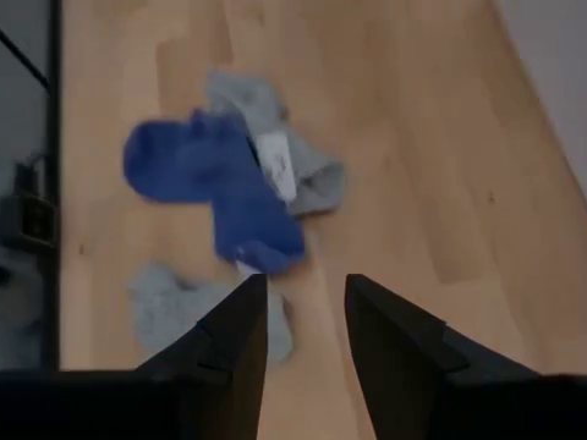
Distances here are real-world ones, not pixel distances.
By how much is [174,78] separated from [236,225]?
193 millimetres

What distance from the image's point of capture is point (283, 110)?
38.9 cm

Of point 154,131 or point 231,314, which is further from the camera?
point 154,131

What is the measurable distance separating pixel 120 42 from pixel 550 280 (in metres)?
0.493

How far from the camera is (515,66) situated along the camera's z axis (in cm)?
36.8

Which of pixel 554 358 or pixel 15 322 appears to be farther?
pixel 15 322

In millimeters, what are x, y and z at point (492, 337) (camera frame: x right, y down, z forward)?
(147, 88, 303)

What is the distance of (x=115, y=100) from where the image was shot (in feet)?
1.393

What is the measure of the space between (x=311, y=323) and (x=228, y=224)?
0.111 metres

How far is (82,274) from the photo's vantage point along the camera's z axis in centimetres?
36.5

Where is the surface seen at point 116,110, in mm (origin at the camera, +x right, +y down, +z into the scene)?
(-194, -120, 420)

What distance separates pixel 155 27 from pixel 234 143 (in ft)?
0.778

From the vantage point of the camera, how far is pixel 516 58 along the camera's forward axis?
1.207 ft

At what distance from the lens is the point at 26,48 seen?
0.472 m

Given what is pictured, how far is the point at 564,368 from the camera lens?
29.1 cm

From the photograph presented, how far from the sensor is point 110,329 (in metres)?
0.344

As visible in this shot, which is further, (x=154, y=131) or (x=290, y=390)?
(x=154, y=131)

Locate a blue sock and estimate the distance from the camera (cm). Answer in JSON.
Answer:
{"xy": [223, 190], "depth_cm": 35.2}
